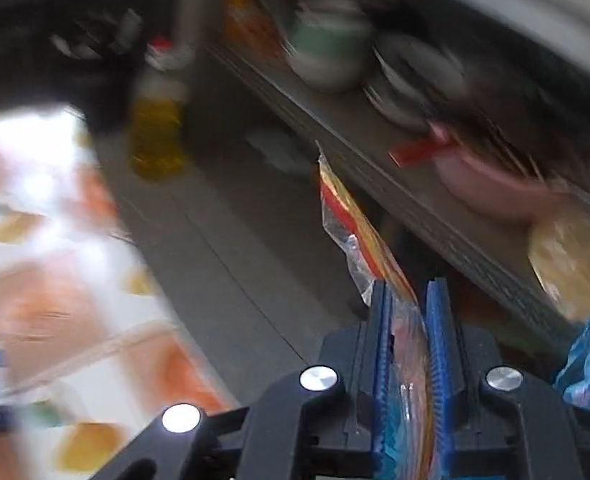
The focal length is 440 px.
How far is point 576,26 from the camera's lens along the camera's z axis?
0.982 feet

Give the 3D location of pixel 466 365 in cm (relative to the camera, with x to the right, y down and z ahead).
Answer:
(3.5, 2.7, 8.6)

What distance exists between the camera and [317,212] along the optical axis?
109.6 centimetres

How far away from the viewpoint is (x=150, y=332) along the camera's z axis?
0.295 m

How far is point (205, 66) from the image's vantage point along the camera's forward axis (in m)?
0.981

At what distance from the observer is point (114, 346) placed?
0.926 ft

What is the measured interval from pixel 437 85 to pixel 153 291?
538 millimetres

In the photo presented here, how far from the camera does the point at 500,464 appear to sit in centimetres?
6.6

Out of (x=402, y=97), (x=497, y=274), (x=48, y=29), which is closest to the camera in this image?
(x=497, y=274)

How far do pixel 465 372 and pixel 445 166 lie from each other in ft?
1.827

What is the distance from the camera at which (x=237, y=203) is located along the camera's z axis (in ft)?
3.513

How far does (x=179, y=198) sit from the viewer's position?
104.9 centimetres

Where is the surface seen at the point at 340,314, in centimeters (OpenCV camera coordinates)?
(8.9, 15.2, 89.6)

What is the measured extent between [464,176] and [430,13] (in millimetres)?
584

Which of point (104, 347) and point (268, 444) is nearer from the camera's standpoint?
point (268, 444)

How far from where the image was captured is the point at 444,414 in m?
0.077

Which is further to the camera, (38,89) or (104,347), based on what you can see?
(38,89)

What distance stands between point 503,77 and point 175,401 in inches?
28.82

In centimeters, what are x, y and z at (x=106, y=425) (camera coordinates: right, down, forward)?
(-12.4, 11.6, 24.2)

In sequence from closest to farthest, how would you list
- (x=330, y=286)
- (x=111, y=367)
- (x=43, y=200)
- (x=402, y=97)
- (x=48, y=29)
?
(x=111, y=367) < (x=43, y=200) < (x=402, y=97) < (x=330, y=286) < (x=48, y=29)

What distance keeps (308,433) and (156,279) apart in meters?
0.857

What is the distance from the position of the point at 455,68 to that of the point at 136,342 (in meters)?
0.720

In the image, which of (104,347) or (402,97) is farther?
(402,97)
